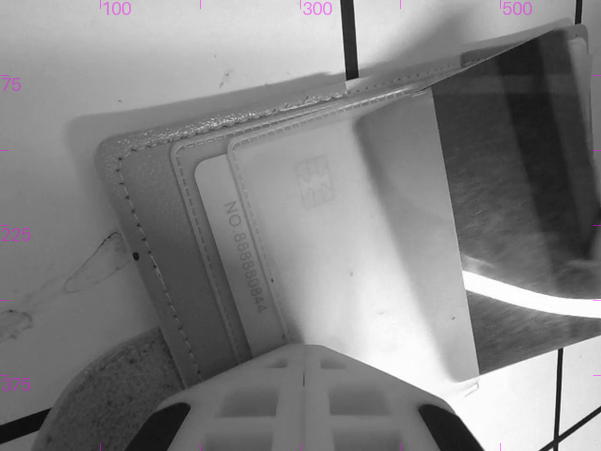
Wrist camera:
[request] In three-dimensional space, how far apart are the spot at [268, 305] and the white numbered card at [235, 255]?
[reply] 1.5 cm
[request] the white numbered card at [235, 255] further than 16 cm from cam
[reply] no
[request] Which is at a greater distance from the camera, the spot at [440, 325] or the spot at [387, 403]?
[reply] the spot at [440, 325]
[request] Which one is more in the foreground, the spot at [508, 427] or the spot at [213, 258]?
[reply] the spot at [213, 258]
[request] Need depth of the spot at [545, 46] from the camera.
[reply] 9.0 cm
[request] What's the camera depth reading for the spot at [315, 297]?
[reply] 9.5 cm
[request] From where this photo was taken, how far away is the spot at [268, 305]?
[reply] 8.9 cm
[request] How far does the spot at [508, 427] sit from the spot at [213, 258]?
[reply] 14.9 cm
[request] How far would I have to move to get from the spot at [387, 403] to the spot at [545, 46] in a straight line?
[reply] 9.1 cm
